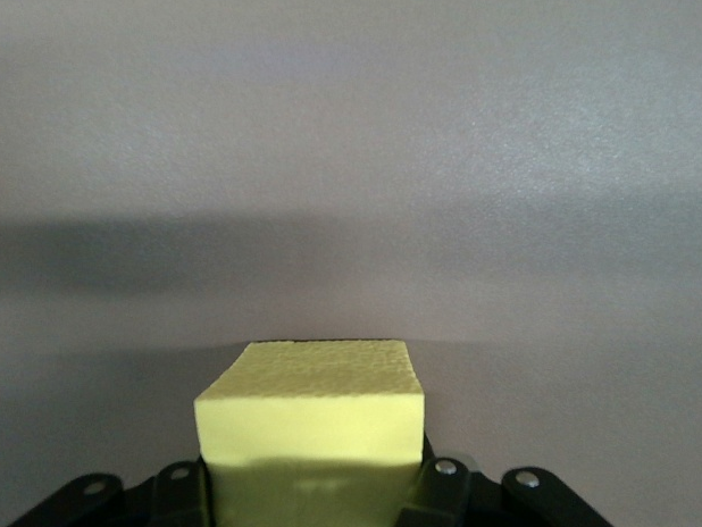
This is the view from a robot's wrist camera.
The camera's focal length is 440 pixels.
The yellow block located at 311,417 or the spot at 181,191: which one is nearer the camera? -> the yellow block located at 311,417
In this picture, how far from the camera is the spot at 143,217, in millimetres? A rough figure will do. -> 169 millimeters
The spot at 124,151 to the spot at 181,191, how far, in millimetres? A rough figure will do. -> 26 millimeters
The spot at 617,140: less than 100 millimeters from camera? (Y/N) -> N
From where this photo was taken, how far away is the spot at 124,151, in millimetres? A rough figure will do. -> 166 millimeters
Checking: how far is the spot at 306,244 from my camera right now, in millimetres? A rough figure will do. -> 168 millimeters
How far off is the spot at 368,391 from whoever took this picture, in millimetres? A rough figure will do. -> 110 millimeters
